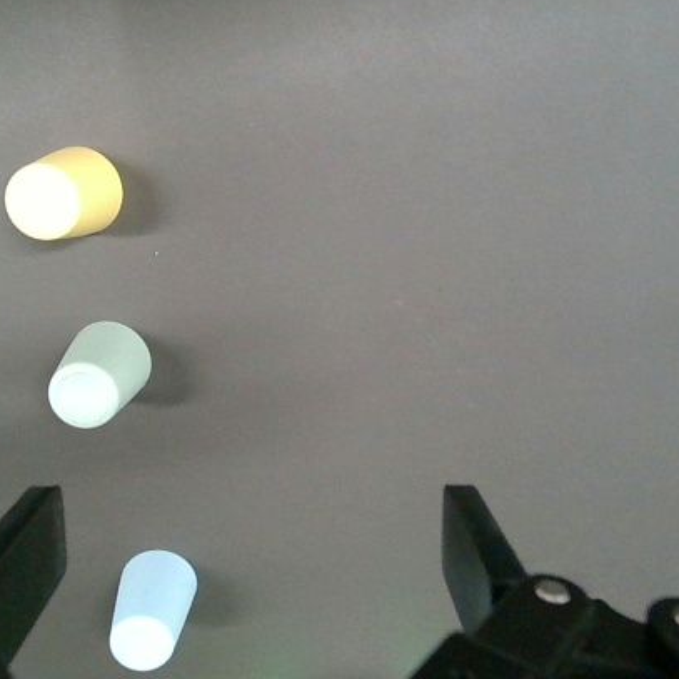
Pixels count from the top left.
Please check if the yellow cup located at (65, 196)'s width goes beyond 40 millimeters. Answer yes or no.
Yes.
